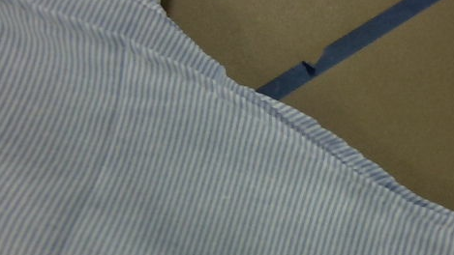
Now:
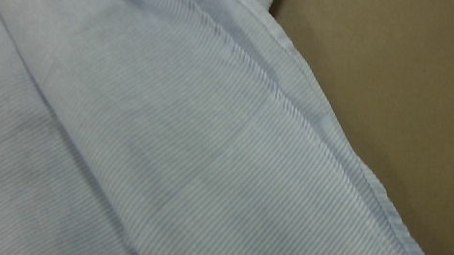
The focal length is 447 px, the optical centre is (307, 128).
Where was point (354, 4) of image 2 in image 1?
[387, 132]
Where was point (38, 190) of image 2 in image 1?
out of view
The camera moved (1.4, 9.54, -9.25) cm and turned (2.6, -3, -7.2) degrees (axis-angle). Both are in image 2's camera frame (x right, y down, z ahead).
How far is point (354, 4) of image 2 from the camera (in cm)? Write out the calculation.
Match in image 1: (387, 132)
Lens distortion: small
With the camera's turn undone = (387, 132) rotated by (-2.6, 3, 7.2) degrees = (409, 164)
Parallax in y = 164 - 4 = 160 px
Pixels from centre = 164 - 128 = 36 px
Depth = (focal length * move down - pixels from centre * move ahead) / parallax = (447 * 9.54 - 36 * (-9.25)) / 160 = (4264.38 - (-333)) / 160 = 4597.38 / 160 = 28.7 cm
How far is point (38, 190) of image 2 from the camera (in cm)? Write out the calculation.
Match in image 1: out of view, so can't triangulate
Estimated depth: about 25.6 cm
